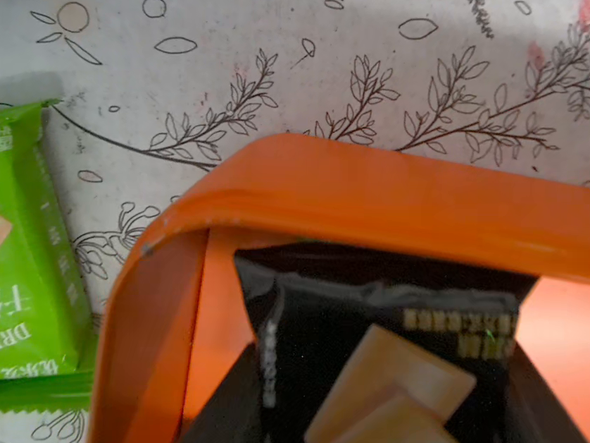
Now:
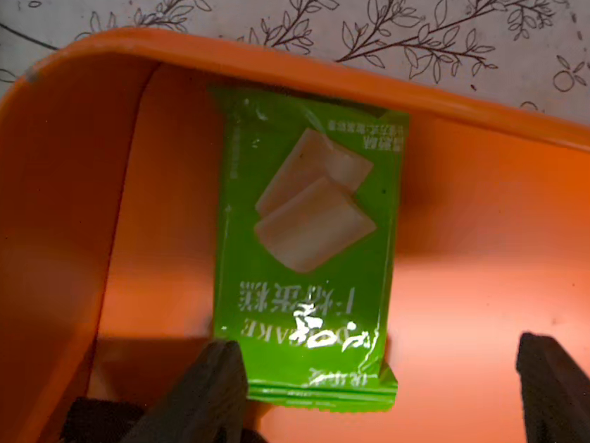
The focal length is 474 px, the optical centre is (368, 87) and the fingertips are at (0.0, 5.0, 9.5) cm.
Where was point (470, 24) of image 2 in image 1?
[530, 107]
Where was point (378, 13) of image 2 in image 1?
[438, 101]
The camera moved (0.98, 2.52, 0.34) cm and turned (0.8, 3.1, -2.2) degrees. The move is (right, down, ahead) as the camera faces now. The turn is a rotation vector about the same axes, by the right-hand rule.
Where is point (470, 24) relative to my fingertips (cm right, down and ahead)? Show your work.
In image 1: (530, 107)
Lens distortion: small
Corrected for the turn = (530, 107) rotated by (-0.8, -3.1, 2.2) degrees = (501, 119)
Disparity in y = 119 - 24 = 95 px
Pixels from centre = 119 - 87 = 32 px
Depth = (focal length * move down - pixels from centre * move ahead) / disparity = (474 * 2.52 - 32 * 0.34) / 95 = (1194.48 - 10.88) / 95 = 1183.6 / 95 = 12.5 cm
Right of the camera ≈ 2.7 cm
Down from the camera ≈ -1.5 cm
From the fingertips = (right, down, depth) - fingertips = (2.7, -1.5, 12.5) - (0.0, 5.0, 9.5) = (2.7, -6.5, 3.0) cm
If I closed now, would that point be between the fingertips? no
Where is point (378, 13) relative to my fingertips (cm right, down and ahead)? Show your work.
In image 1: (438, 101)
Lens distortion: small
Corrected for the turn = (438, 101) rotated by (-0.8, -3.1, 2.2) degrees = (411, 110)
Disparity in y = 110 - 13 = 97 px
Pixels from centre = 110 - 87 = 23 px
Depth = (focal length * move down - pixels from centre * move ahead) / disparity = (474 * 2.52 - 23 * 0.34) / 97 = (1194.48 - 7.82) / 97 = 1186.66 / 97 = 12.2 cm
Right of the camera = (x - centre x) * depth / focal length = (378 - 368) * 12.2 / 474 = 0.3 cm
Down from the camera = (y - centre y) * depth / focal length = (13 - 87) * 12.2 / 474 = -1.9 cm
From the fingertips = (right, down, depth) - fingertips = (0.3, -1.9, 12.2) - (0.0, 5.0, 9.5) = (0.3, -6.9, 2.7) cm
If I closed now, would that point be between the fingertips? no
